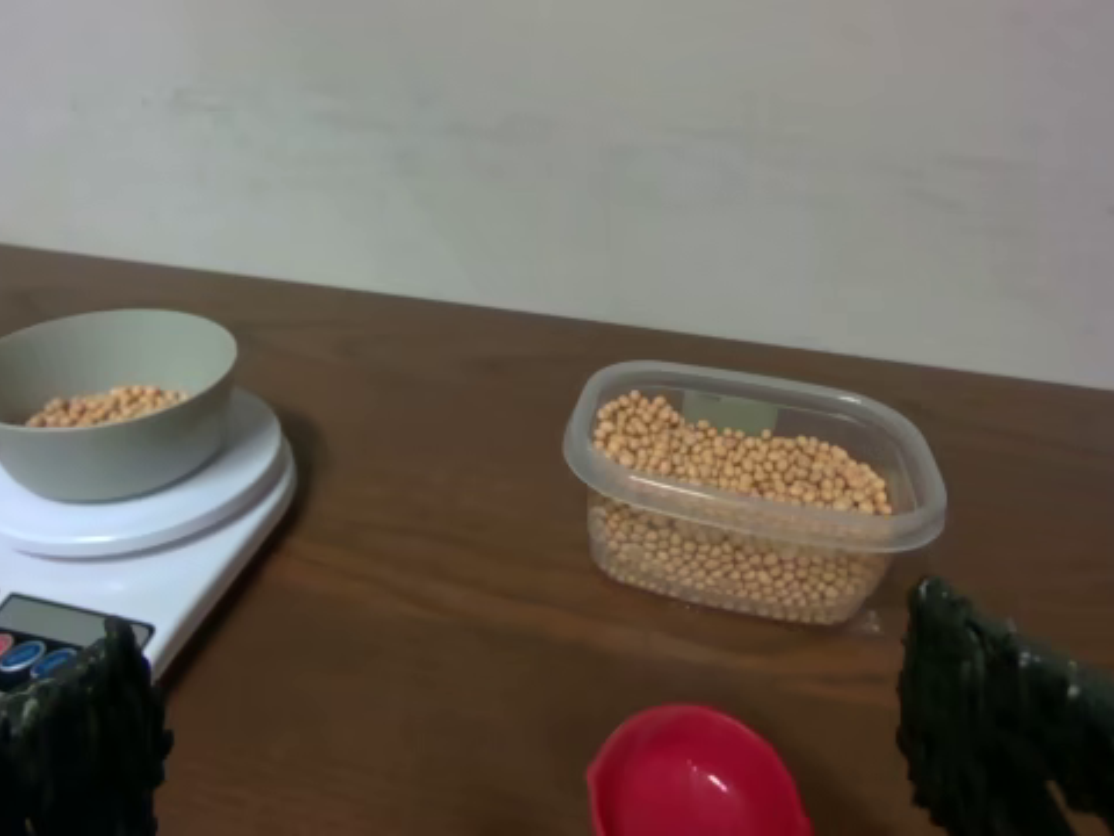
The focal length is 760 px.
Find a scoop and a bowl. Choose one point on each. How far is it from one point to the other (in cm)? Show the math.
Scoop: pixel (685, 776), depth ≈ 25.4 cm
Bowl: pixel (77, 356), depth ≈ 38.4 cm
Offset in the image plane ≈ 31.9 cm
Depth offset = 38.4 − 25.4 = 13.0 cm
Straight-line distance = √(offset in the image plane² + depth offset²) = √(31.9² + 13.0²) = 34.4 cm
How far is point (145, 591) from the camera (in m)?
0.307
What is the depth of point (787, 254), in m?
0.567
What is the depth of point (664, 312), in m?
0.608
